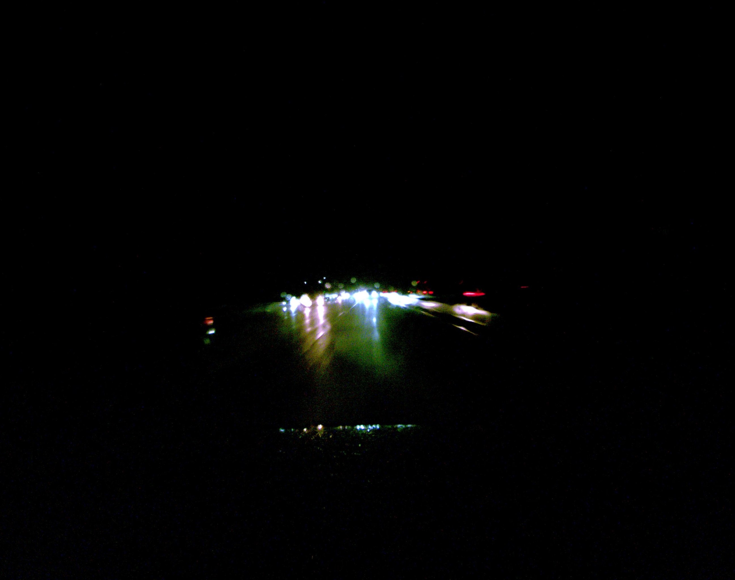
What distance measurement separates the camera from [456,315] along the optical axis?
10158 millimetres

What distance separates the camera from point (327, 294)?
38.2 meters

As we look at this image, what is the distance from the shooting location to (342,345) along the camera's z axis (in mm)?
7760

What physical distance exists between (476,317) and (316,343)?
5.26 m

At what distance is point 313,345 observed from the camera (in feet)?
26.8

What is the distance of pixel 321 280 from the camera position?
3572cm

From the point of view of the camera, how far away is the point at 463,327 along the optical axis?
9.11 meters

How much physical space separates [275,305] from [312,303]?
16.7 m

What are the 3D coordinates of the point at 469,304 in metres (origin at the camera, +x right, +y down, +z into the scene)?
(5.28, 0.63, 13.55)

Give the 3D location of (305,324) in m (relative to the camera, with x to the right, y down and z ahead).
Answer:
(-3.36, 1.69, 13.59)

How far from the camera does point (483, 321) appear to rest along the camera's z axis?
7714mm

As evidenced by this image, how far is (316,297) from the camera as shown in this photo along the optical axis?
35172 millimetres

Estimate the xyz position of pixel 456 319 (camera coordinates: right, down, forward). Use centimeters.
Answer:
(348, 107, 1018)

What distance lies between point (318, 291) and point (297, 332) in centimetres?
2440

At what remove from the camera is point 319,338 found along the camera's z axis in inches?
378

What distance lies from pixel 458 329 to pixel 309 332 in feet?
19.6
